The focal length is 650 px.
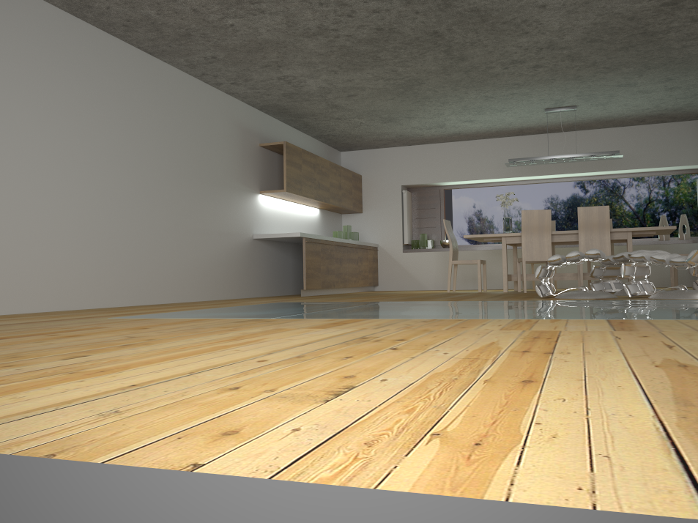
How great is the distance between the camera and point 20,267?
4.82m

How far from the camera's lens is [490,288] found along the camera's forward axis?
10.5 metres

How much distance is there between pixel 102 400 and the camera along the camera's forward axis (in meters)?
1.17

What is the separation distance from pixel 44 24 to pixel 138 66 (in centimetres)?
115

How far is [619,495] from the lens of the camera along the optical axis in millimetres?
618

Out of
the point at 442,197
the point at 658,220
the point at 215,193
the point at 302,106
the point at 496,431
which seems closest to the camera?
the point at 496,431

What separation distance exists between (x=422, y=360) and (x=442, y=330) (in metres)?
0.93

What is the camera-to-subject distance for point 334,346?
2.03 meters

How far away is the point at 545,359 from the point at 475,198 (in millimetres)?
9610

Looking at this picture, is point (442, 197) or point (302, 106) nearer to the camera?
point (302, 106)

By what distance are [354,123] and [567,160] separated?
2.98 meters

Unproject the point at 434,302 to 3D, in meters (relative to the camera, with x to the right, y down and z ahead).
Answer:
(0.71, 0.34, 5.37)

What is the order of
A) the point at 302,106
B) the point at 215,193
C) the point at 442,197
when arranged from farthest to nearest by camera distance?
the point at 442,197
the point at 302,106
the point at 215,193

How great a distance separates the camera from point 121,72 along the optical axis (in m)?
5.92

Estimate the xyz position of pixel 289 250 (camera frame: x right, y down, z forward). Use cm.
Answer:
(-85, -16, 927)

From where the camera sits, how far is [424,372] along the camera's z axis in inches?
56.7

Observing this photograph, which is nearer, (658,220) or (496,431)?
(496,431)

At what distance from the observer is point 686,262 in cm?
517

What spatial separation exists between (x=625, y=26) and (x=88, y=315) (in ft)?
16.9

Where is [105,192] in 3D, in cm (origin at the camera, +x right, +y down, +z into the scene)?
(-214, -61, 569)

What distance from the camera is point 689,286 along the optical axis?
950 cm

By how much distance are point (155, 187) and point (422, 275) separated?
5544 millimetres

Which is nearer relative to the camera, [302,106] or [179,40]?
[179,40]
